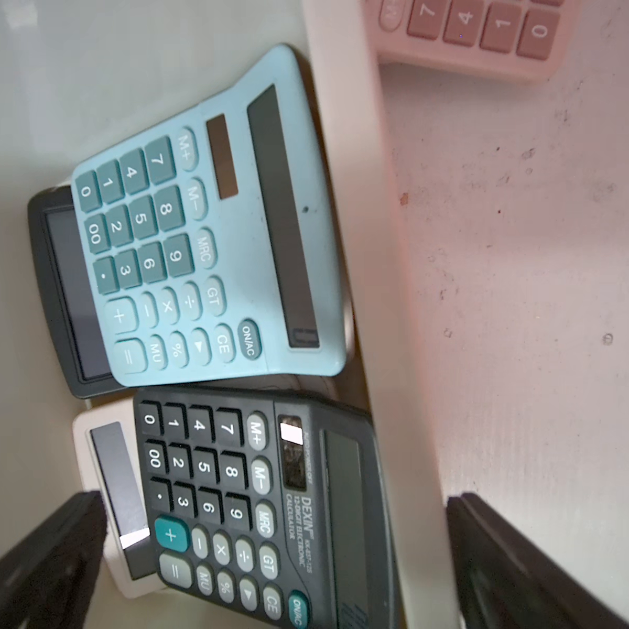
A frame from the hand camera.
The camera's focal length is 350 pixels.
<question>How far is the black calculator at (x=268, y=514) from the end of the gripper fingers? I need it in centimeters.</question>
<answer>8.1 cm.</answer>
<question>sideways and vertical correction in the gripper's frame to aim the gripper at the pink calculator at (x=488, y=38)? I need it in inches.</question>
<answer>Right by 3.9 in; up by 4.8 in.</answer>
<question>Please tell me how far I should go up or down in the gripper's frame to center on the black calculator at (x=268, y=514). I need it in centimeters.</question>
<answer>Down by 6.5 cm.</answer>
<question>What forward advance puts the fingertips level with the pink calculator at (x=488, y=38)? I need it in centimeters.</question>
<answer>14.4 cm.</answer>
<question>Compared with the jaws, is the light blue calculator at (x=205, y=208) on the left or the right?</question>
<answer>Left.</answer>
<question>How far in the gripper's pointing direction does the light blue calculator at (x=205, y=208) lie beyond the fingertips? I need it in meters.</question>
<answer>0.098 m.</answer>
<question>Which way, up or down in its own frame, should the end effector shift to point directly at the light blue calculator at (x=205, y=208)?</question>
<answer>Up.</answer>
